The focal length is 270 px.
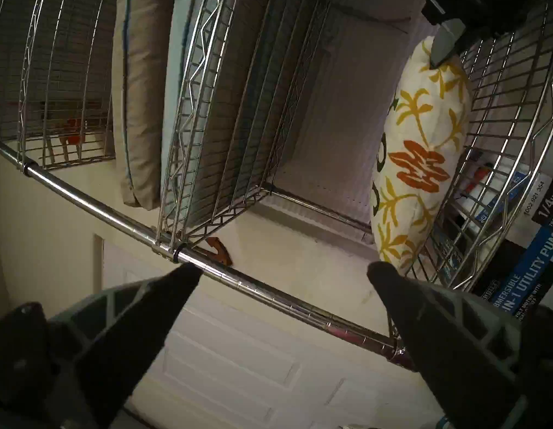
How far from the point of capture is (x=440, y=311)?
72 mm

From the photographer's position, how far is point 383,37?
69.1cm

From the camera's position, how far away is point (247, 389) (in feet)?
4.051

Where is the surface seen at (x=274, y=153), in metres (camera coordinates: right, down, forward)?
(-0.006, -0.168, 0.727)

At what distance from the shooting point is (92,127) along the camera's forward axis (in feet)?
2.827

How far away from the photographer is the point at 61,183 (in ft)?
1.413

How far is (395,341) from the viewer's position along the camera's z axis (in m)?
0.328

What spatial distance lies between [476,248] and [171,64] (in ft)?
1.470

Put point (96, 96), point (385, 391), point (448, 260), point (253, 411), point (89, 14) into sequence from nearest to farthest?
point (448, 260)
point (89, 14)
point (96, 96)
point (385, 391)
point (253, 411)

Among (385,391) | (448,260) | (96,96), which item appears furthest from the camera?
(385,391)

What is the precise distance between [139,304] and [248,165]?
20.97 inches

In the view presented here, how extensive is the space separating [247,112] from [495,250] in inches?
16.68

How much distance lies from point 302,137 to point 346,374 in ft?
3.108

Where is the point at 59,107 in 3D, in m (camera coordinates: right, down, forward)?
(-0.651, -0.314, 0.692)

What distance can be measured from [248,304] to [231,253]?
8.55 inches

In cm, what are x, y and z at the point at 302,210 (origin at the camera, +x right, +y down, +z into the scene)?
(8.5, -1.3, 85.0)

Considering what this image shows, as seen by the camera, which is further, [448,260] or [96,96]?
[96,96]

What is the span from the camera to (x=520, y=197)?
0.230 m

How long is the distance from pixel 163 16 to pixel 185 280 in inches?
15.60

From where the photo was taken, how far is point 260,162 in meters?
0.661

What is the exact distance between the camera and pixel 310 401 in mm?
1144

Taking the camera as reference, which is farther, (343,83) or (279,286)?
(279,286)

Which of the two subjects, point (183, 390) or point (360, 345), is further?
point (183, 390)
